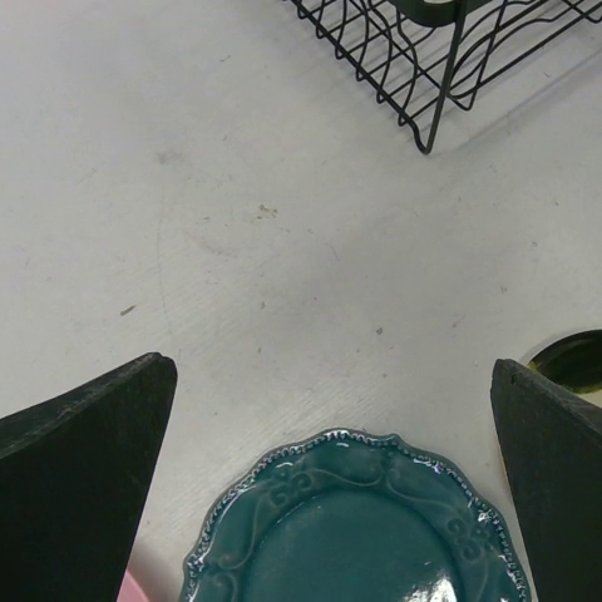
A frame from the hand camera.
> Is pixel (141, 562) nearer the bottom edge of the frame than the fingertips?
yes
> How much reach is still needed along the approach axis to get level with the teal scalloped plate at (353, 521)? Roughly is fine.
approx. 31 mm
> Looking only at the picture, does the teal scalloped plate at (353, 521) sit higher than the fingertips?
no
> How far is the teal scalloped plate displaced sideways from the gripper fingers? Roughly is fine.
right: 8 mm
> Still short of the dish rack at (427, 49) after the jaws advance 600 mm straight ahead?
no
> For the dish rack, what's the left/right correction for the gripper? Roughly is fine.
right: 66 mm
